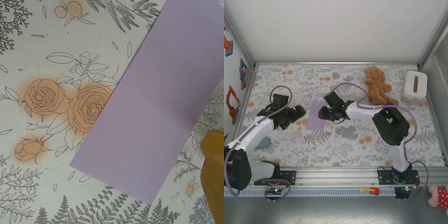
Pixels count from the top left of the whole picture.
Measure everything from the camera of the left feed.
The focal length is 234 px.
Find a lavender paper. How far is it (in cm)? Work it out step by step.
Location: (164, 93)
Edges: (110, 184), (217, 2)
Span in the image = sqrt((217 - 110)^2 + (184 - 2)^2) = 211 px
Real span: about 20.0 cm
Depth = focal length * real span / span in the image = 234 * 20.0 / 211 = 22.2 cm
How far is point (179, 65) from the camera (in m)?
0.22
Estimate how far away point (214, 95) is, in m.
0.24
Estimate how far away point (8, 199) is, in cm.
16.7
